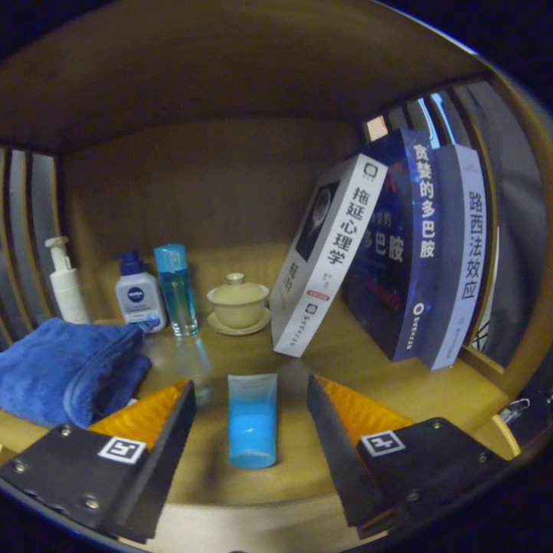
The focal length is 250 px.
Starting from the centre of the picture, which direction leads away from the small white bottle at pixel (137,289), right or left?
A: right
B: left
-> A
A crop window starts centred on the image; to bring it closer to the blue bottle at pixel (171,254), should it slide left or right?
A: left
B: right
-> A
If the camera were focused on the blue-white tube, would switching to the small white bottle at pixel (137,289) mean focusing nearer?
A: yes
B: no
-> B
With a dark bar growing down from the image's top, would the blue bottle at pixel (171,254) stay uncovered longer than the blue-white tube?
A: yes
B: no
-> B
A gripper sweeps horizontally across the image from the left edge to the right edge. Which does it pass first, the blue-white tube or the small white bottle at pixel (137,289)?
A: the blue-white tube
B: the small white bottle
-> B
